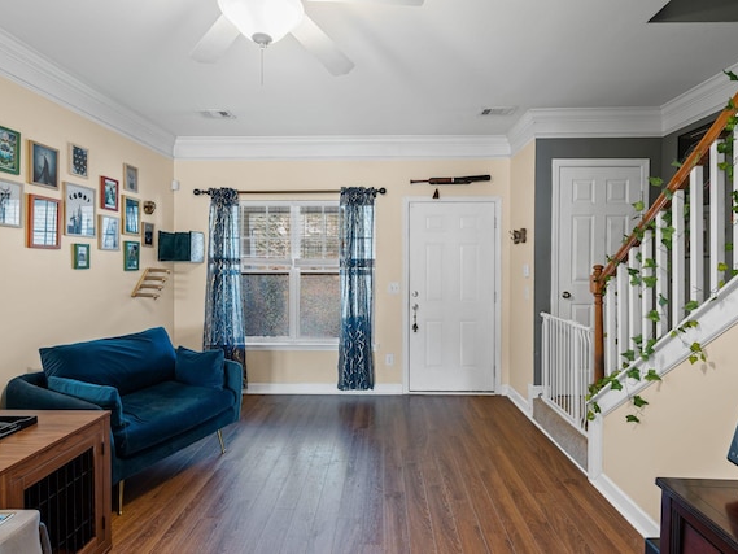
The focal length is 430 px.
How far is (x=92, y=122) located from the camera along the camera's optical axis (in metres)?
3.20

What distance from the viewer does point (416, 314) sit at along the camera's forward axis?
4.32 m

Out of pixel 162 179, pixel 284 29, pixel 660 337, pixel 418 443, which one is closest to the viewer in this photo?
pixel 284 29

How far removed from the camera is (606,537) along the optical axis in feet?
6.85

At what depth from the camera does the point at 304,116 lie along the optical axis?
3.66 metres

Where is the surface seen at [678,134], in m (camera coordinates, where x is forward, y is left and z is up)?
(3.43, -2.50, 1.15)

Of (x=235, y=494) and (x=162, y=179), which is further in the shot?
(x=162, y=179)

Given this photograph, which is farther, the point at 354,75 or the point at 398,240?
the point at 398,240

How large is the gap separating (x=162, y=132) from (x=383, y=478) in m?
3.59

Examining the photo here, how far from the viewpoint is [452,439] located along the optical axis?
3255mm

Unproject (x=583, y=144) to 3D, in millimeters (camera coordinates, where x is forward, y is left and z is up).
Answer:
(3621, -1823, 1127)

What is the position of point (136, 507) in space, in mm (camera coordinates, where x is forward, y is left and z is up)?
(2362, 1285, -1279)

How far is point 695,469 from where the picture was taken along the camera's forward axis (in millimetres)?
1836

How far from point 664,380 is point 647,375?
0.23 feet

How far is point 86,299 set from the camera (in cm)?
313

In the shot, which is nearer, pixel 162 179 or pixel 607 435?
pixel 607 435

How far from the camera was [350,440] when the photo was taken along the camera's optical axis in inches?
127

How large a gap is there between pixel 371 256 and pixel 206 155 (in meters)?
1.97

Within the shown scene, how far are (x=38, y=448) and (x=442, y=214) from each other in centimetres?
357

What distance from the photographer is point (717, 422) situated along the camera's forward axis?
1754mm

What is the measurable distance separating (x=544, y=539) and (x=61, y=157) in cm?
370

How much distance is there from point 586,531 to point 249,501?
179cm

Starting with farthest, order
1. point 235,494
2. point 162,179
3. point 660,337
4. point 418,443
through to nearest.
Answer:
1. point 162,179
2. point 418,443
3. point 235,494
4. point 660,337
